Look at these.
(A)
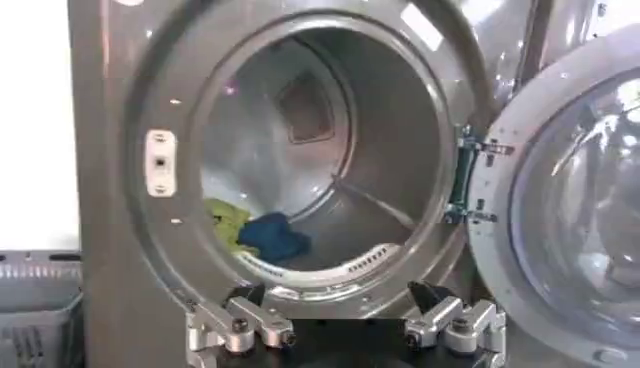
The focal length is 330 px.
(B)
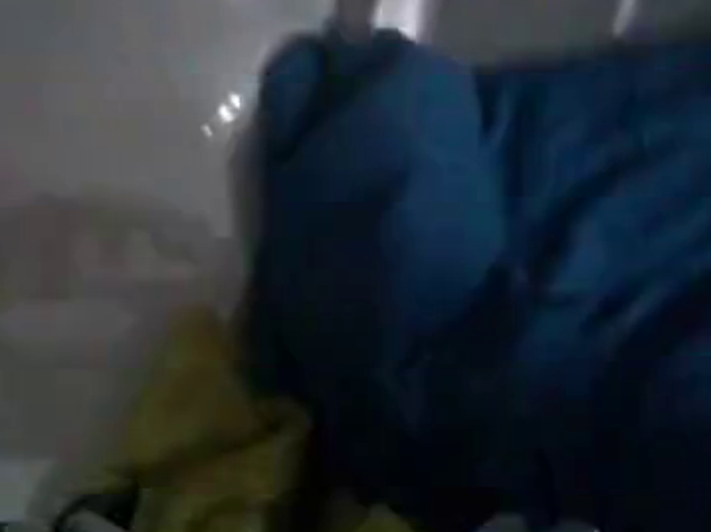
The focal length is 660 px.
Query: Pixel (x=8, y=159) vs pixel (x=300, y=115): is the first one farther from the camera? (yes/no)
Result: No
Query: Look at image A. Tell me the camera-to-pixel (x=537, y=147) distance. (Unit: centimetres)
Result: 17.7
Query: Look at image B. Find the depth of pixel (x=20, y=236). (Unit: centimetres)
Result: 15.5
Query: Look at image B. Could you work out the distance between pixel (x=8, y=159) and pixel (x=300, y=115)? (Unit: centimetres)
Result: 9.2
